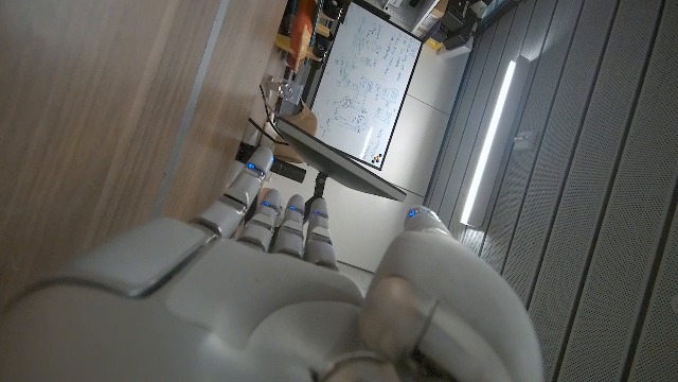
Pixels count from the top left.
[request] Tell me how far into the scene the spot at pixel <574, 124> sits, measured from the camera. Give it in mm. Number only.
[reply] 1378
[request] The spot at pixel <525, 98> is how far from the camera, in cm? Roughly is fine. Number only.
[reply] 175
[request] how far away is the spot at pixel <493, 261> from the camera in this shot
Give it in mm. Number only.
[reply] 1582
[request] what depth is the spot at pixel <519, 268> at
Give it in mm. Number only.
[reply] 1410
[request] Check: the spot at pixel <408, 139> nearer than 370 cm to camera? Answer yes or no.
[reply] Yes.
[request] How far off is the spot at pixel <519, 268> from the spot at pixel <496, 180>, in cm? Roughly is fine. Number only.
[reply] 62
